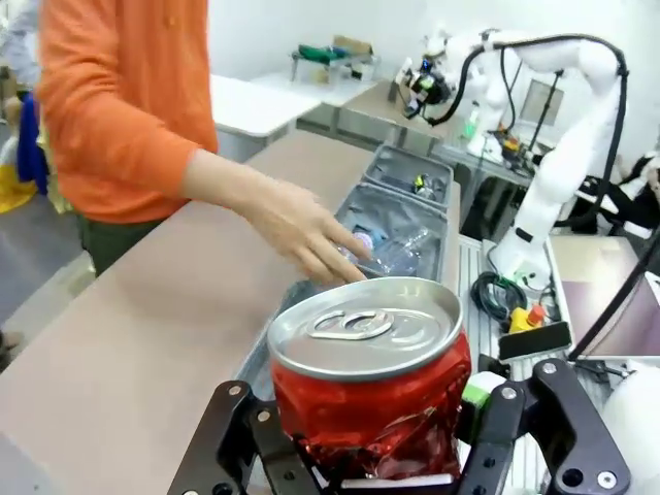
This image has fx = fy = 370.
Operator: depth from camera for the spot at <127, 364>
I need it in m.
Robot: About 0.45 meters.
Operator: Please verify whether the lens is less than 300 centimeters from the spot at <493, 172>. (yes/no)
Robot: Yes.
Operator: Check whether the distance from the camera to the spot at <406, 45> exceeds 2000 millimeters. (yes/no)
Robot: Yes.
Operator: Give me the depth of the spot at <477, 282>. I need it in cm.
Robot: About 96 centimeters.
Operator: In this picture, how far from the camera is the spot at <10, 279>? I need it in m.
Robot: About 1.28 meters.
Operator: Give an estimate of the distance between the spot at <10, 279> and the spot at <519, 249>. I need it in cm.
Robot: About 205 centimeters.
